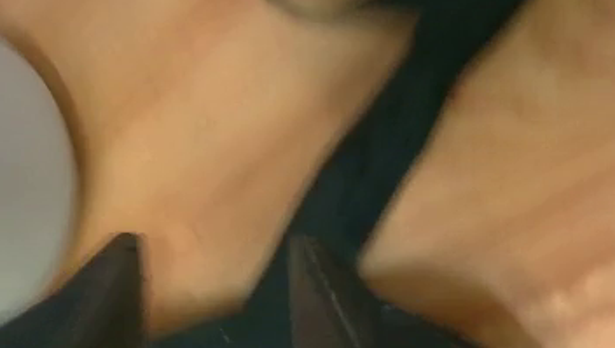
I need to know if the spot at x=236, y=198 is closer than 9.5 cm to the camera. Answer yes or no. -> No
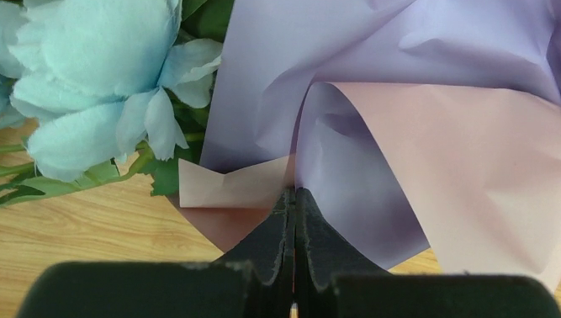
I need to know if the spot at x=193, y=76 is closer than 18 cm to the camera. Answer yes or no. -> Yes
